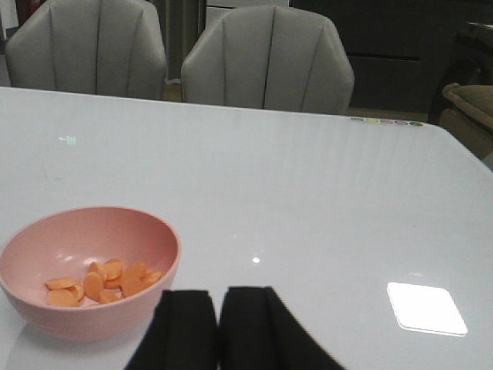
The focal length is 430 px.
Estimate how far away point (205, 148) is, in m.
0.689
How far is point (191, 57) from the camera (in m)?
1.210
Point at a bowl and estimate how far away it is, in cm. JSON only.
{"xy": [60, 243], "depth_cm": 37.7}
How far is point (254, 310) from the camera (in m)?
0.099
